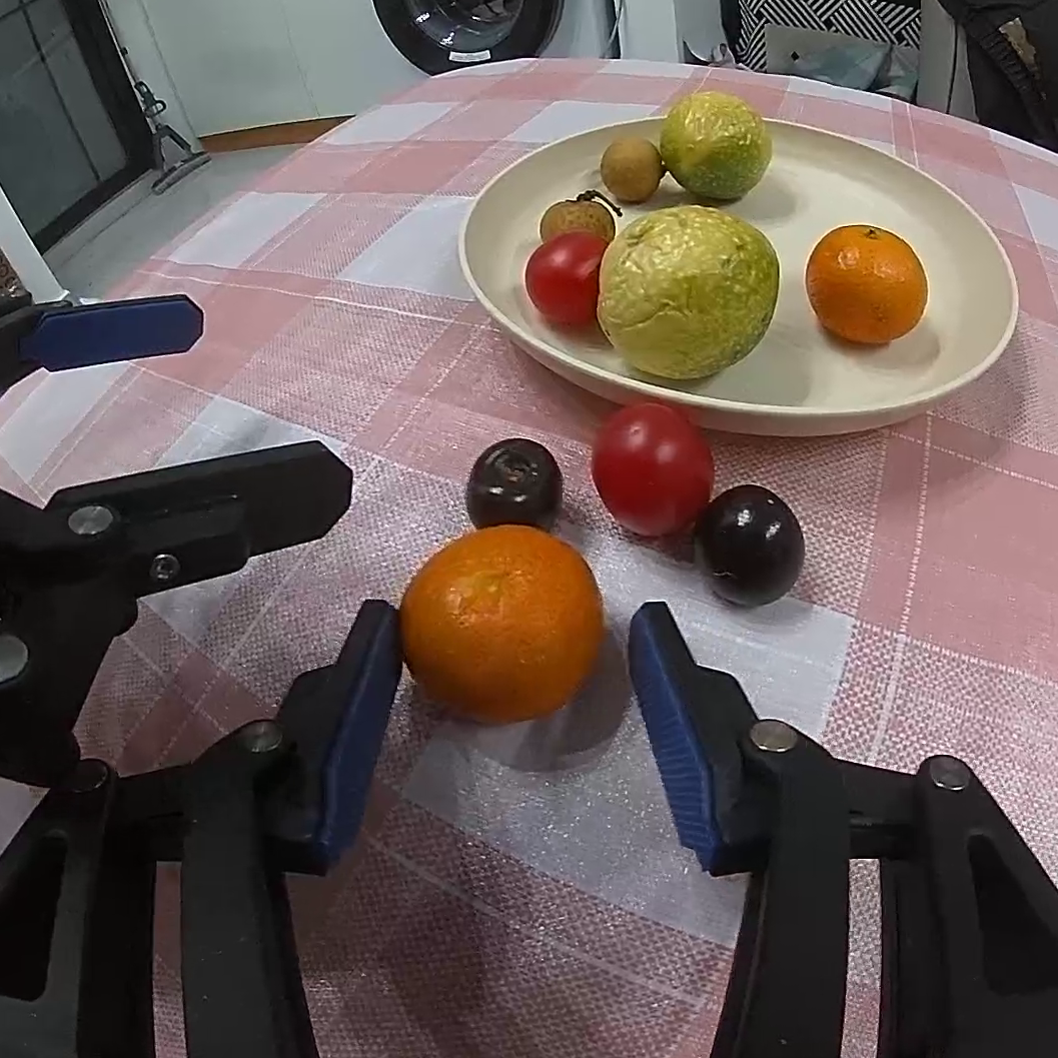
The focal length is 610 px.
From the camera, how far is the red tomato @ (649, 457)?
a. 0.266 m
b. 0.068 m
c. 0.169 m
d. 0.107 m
d
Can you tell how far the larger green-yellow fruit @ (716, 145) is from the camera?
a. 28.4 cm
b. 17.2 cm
b
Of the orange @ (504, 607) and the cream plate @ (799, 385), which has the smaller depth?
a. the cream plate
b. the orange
b
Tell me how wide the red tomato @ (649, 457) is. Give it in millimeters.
22 mm
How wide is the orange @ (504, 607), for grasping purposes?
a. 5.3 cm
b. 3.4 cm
b
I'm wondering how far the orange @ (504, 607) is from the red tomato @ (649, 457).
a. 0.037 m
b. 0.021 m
a
